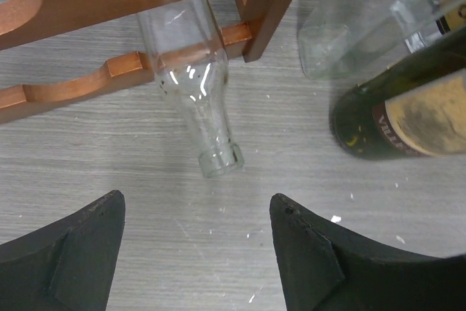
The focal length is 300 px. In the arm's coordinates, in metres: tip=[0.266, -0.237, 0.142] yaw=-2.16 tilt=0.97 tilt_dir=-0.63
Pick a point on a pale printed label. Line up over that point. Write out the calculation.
Pale printed label: at (439, 122)
Spot straight below the gripper: (189, 198)
Offset right in the image ≈ 0.133 m
Offset up in the image ≈ 0.043 m
Image right, in the arm's axes = (cos(yaw), sin(yaw)) = (cos(-2.16), sin(-2.16)) = (-0.556, -0.831)
Image up, in the arm's axes = (-sin(yaw), cos(yaw)) = (0.831, -0.556)
Move = offset right × image right + offset up × image up = 0.133 × (-0.556, -0.831) + 0.043 × (0.831, -0.556) = (-0.038, -0.134) m
New position = tip + move = (0.266, -0.237) + (-0.038, -0.134) = (0.228, -0.371) m
Distance to move = √((-0.038)² + (-0.134)²) = 0.139 m
Lined up before the move (within 0.02 m)? 0.139 ≥ 0.02, so no
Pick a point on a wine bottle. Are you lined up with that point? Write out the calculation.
Wine bottle: at (398, 119)
Spot straight below the gripper: (189, 198)
Offset right in the image ≈ 0.130 m
Offset up in the image ≈ 0.051 m
Image right, in the arm's axes = (cos(yaw), sin(yaw)) = (cos(-2.16), sin(-2.16)) = (-0.556, -0.831)
Image up, in the arm's axes = (-sin(yaw), cos(yaw)) = (0.831, -0.556)
Move = offset right × image right + offset up × image up = 0.130 × (-0.556, -0.831) + 0.051 × (0.831, -0.556) = (-0.030, -0.136) m
New position = tip + move = (0.266, -0.237) + (-0.030, -0.136) = (0.236, -0.373) m
Distance to move = √((-0.030)² + (-0.136)²) = 0.139 m
Lined up (within 0.02 m)? 0.139 ≥ 0.02, so no
